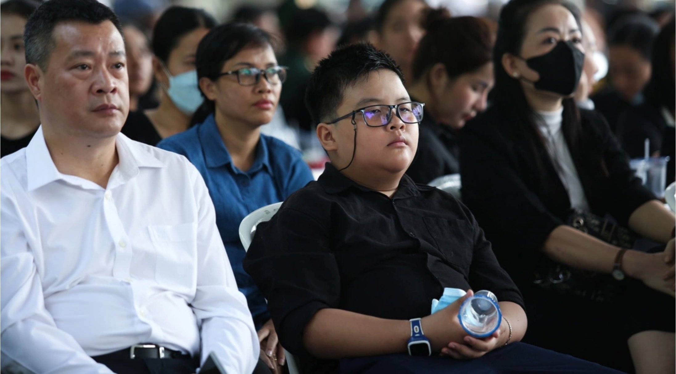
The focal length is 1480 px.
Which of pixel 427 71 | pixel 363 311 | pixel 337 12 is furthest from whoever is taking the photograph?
pixel 337 12

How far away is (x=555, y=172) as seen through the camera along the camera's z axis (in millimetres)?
5797

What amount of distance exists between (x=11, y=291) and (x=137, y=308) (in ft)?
1.07

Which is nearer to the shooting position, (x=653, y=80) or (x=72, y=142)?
(x=72, y=142)

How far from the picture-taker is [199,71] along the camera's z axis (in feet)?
20.3

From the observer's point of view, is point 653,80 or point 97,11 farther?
point 653,80

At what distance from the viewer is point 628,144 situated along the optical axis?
8.60 m

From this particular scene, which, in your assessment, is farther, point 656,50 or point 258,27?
point 656,50

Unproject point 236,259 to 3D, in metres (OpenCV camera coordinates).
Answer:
(-0.36, 0.26, 5.28)

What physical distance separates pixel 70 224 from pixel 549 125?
280cm

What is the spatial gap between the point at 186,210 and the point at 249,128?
179 cm

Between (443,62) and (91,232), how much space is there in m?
3.78

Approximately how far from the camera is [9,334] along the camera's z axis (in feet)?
11.4

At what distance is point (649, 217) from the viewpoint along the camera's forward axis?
5.74 meters

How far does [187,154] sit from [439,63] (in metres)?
2.17

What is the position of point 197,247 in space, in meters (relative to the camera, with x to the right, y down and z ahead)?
(-0.39, 0.17, 4.09)

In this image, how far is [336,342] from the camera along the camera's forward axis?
12.5ft

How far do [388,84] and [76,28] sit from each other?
0.97m

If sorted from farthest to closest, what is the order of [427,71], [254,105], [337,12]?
[337,12]
[427,71]
[254,105]

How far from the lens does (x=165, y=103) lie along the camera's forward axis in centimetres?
751

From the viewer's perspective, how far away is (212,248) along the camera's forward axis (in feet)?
13.5

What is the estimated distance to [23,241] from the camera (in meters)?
3.60

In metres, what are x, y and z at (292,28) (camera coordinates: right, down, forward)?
(-0.47, -1.63, 15.23)
